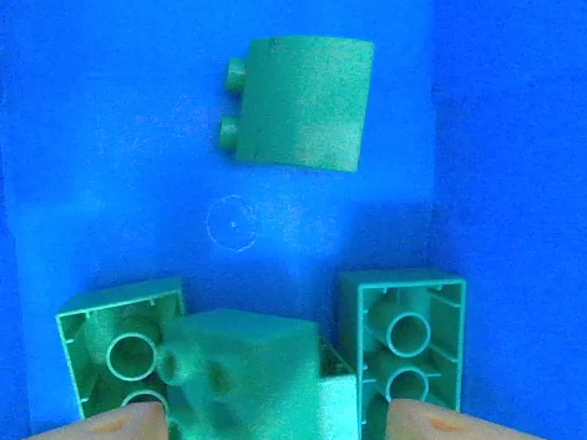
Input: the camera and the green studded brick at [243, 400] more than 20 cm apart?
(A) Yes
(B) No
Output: B
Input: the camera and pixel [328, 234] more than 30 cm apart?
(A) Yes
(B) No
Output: B
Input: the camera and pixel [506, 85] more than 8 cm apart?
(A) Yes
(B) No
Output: A
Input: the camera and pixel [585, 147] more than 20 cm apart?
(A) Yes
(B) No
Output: B
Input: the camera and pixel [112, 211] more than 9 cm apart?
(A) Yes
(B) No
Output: A
